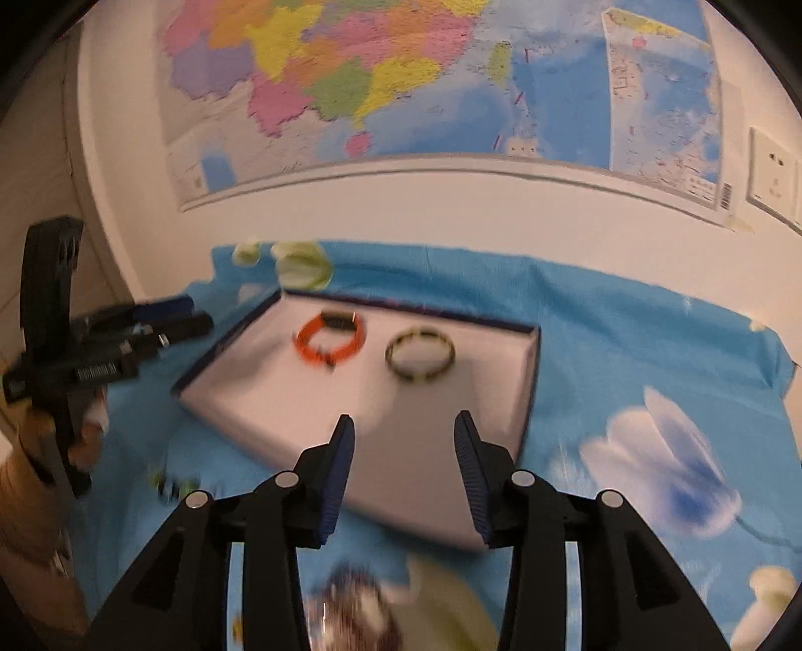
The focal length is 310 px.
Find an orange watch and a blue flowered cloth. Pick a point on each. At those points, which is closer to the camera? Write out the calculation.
Orange watch: pixel (346, 322), depth ≈ 30.0 cm
Blue flowered cloth: pixel (658, 396), depth ≈ 19.6 cm
Depths: 19.6 < 30.0
Closer: blue flowered cloth
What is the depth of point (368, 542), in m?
0.158
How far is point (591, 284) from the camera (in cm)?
27.6
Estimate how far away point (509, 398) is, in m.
0.227
